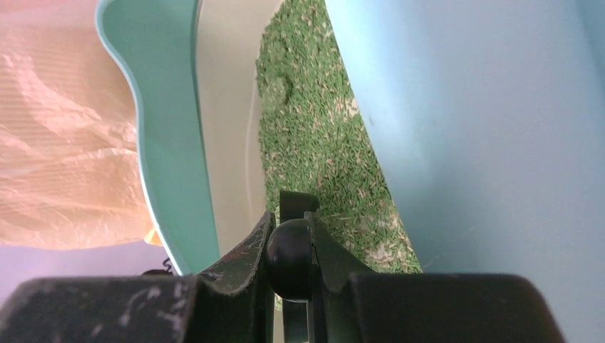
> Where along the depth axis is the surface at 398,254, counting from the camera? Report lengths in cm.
around 23.4cm
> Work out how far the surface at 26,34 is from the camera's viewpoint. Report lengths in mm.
around 247mm
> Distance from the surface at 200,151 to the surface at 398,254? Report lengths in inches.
around 8.8in
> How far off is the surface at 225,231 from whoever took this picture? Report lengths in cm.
around 33.5cm
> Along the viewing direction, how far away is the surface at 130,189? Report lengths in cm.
around 33.8cm
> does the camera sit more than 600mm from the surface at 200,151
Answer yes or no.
no
